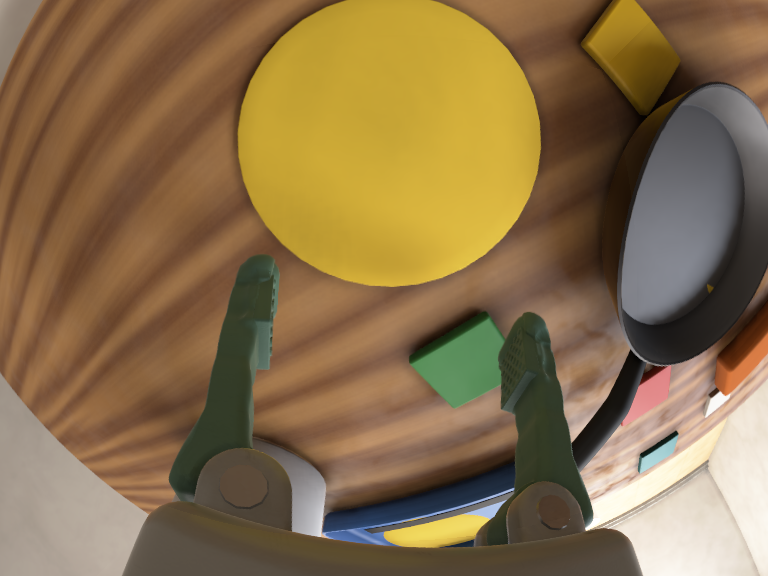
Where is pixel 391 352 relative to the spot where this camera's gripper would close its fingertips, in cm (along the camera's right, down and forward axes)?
(-0.1, 2.8, 5.4)

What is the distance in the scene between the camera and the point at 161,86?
11.8cm

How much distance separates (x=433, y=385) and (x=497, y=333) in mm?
51

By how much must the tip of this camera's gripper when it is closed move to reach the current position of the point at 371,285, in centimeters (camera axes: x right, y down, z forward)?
(-1.2, -1.2, 3.4)

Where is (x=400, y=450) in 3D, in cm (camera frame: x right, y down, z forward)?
(1.3, 13.1, 23.7)

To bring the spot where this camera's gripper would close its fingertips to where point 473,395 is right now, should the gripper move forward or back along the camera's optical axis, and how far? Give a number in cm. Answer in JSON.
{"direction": "forward", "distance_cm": 6.0}

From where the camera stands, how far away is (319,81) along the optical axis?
11.9 cm

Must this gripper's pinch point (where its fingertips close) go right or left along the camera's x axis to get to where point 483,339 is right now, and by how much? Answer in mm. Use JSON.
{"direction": "right", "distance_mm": 50}

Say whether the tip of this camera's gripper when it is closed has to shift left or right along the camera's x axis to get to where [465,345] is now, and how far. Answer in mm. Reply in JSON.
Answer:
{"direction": "right", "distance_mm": 40}

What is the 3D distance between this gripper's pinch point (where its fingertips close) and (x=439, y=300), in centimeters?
4.5

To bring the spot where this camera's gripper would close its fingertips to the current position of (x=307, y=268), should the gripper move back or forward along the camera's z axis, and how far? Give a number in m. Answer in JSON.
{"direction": "forward", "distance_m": 0.030}

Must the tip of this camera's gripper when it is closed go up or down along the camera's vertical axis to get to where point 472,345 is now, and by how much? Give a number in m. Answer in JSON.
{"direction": "down", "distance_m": 0.022}

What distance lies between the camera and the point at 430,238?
0.151 meters

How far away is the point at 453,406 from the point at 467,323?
6.4 cm

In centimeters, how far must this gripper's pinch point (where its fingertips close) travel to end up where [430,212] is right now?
4.9

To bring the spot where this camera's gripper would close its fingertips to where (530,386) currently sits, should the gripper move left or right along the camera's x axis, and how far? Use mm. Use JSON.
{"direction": "right", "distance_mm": 45}

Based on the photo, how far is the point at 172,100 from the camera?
4.82 inches

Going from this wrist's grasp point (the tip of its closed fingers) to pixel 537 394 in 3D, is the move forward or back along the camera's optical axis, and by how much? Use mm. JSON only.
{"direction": "back", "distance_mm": 42}

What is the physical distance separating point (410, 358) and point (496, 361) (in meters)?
0.052

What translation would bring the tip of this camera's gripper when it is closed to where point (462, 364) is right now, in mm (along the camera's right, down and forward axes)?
(41, 35, 48)
